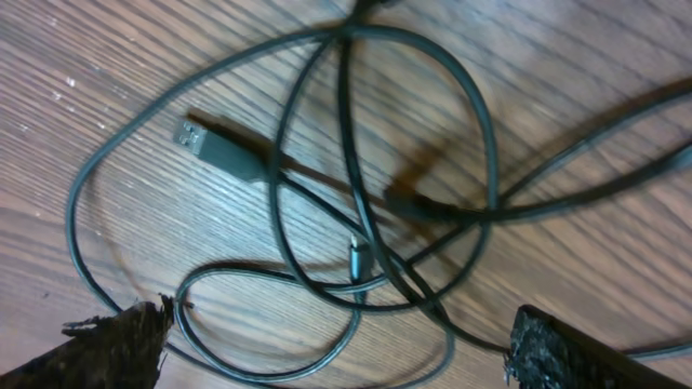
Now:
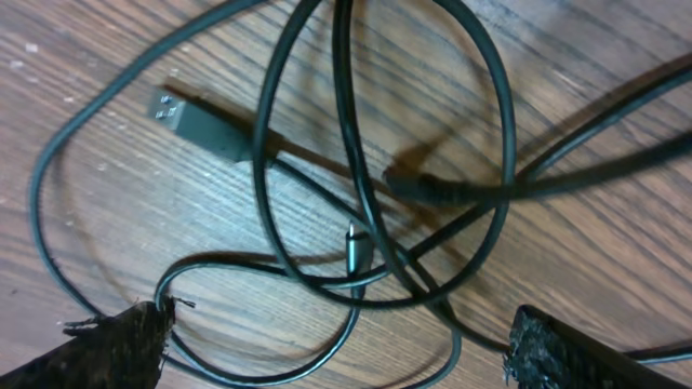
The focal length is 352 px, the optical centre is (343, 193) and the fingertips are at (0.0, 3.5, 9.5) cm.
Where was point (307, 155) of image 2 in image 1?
[314, 174]
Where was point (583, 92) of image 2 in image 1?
[559, 122]
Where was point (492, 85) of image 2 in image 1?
[477, 119]
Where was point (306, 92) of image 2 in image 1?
[313, 121]
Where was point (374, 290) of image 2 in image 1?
[376, 295]
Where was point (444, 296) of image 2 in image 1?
[439, 301]
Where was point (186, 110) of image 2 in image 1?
[207, 138]
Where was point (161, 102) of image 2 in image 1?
[186, 130]
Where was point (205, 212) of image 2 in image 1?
[223, 224]
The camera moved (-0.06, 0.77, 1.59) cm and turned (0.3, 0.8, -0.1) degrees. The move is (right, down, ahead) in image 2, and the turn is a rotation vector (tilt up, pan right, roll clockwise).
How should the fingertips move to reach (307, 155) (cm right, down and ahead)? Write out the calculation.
Same point in image 1: (314, 174)
Lens distortion: small
With the camera's turn undone = (314, 174) rotated by (-0.3, -0.8, 0.1) degrees = (309, 176)
Parallax in y = 176 - 155 = 21 px
Pixels from centre = 176 - 193 = -17 px
Depth = (focal length * move down - pixels from centre * move ahead) / parallax = (352 * 0.77 - (-17) * 1.59) / 21 = (271.04 - (-27.03)) / 21 = 298.07 / 21 = 14.2 cm
Right of the camera = (x - centre x) * depth / focal length = (307 - 343) * 14.2 / 352 = -1.5 cm
Down from the camera = (y - centre y) * depth / focal length = (155 - 193) * 14.2 / 352 = -1.5 cm
From the fingertips = (right, down, depth) - fingertips = (-1.5, -1.5, 14.2) - (0.0, 3.5, 9.5) = (-1.5, -5.0, 4.7) cm
Between the fingers? no
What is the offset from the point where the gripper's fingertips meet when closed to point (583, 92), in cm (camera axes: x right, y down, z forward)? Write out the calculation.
Same point in image 1: (559, 122)
Lens distortion: small
With the camera's turn undone = (559, 122) rotated by (-0.3, -0.8, 0.1) degrees = (552, 125)
Parallax in y = 125 - 92 = 33 px
Pixels from centre = 125 - 193 = -68 px
Depth = (focal length * move down - pixels from centre * move ahead) / parallax = (352 * 0.77 - (-68) * 1.59) / 33 = (271.04 - (-108.12)) / 33 = 379.16 / 33 = 11.5 cm
Right of the camera: about 8.0 cm
Down from the camera: about -3.3 cm
From the fingertips = (right, down, depth) - fingertips = (8.0, -3.3, 11.5) - (0.0, 3.5, 9.5) = (8.0, -6.8, 2.0) cm
Between the fingers? no
